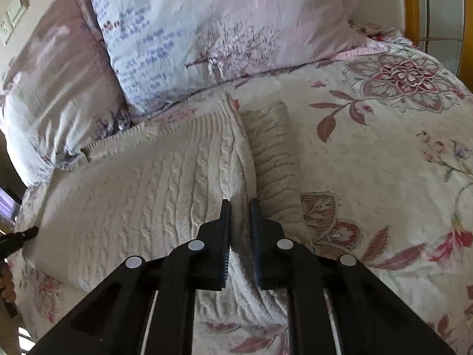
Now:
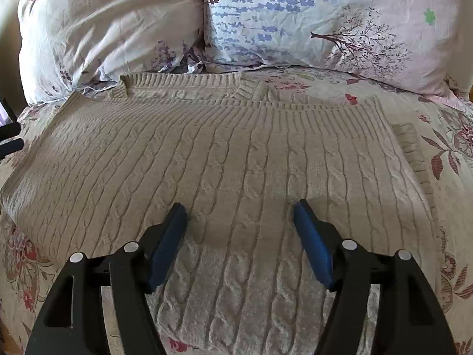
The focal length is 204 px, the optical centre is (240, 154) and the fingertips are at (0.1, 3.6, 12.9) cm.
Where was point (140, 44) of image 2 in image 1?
[83, 123]
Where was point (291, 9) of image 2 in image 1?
[161, 55]
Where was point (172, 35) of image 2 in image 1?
[100, 109]
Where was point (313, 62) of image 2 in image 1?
[201, 85]
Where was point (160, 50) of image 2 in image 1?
[96, 123]
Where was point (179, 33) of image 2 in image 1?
[104, 105]
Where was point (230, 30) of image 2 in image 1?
[133, 90]
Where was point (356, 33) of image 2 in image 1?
[219, 45]
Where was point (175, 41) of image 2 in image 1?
[104, 112]
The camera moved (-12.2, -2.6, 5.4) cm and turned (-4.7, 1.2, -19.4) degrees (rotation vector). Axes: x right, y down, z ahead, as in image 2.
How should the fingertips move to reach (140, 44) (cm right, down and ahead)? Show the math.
In image 1: (83, 123)
Lens distortion: too large to triangulate
Depth by eye ≈ 22.0 cm
Right of the camera ≈ -13.2 cm
Down from the camera ≈ -14.6 cm
From the fingertips = (right, down, depth) − fingertips = (-13.2, -14.6, 22.0) − (0.1, 3.6, 12.9) = (-13.3, -18.2, 9.1) cm
If I closed now, would that point be between the fingertips? no
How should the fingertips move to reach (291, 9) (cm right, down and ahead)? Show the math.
In image 1: (161, 55)
Lens distortion: too large to triangulate
Depth by eye ≈ 18.9 cm
Right of the camera ≈ 6.0 cm
Down from the camera ≈ -17.0 cm
From the fingertips = (right, down, depth) − fingertips = (6.0, -17.0, 18.9) − (0.1, 3.6, 12.9) = (5.9, -20.6, 6.0) cm
If I closed now, would that point be between the fingertips? no
